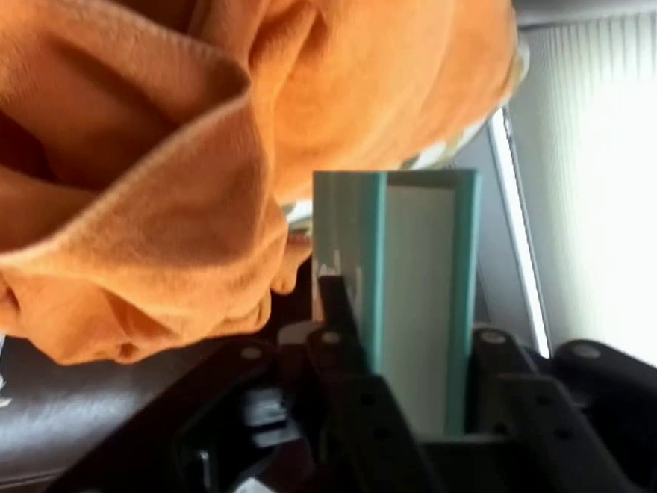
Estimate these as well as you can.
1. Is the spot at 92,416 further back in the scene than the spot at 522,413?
yes
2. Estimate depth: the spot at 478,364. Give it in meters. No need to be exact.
0.12 m
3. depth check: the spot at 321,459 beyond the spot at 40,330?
no
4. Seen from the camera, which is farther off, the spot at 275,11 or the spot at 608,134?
the spot at 608,134
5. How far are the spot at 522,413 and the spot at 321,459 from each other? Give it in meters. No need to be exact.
0.04 m
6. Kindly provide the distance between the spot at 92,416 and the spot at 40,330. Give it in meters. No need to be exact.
0.25 m
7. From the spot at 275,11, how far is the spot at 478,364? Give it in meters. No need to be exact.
0.21 m
